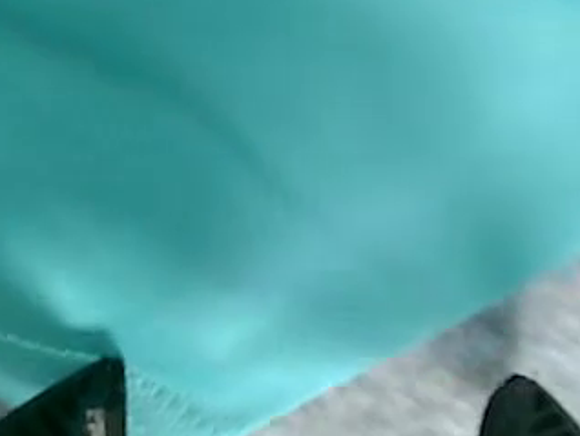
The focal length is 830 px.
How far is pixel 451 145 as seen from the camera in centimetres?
10.7

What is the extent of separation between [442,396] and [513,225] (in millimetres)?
31

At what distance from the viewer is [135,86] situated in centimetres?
10.4

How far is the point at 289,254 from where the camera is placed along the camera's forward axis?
115 mm

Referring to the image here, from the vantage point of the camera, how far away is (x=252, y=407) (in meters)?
0.129

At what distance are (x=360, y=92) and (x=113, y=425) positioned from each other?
2.15 inches

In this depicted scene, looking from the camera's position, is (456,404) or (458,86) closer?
(458,86)

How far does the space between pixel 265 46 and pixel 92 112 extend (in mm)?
24

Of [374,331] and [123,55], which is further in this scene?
[374,331]

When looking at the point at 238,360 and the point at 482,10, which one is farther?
the point at 238,360

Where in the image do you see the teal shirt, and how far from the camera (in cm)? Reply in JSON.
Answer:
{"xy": [177, 77], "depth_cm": 10.2}

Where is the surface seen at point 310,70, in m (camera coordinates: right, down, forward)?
(0.002, -0.018, 0.102)

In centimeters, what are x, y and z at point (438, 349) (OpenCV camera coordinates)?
(2.2, 1.9, 12.4)

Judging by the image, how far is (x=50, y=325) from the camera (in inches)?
4.79

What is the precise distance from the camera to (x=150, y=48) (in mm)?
100

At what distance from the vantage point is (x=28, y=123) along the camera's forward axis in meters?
0.106

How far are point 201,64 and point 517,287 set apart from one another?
53 millimetres

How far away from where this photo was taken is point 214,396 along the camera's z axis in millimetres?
128
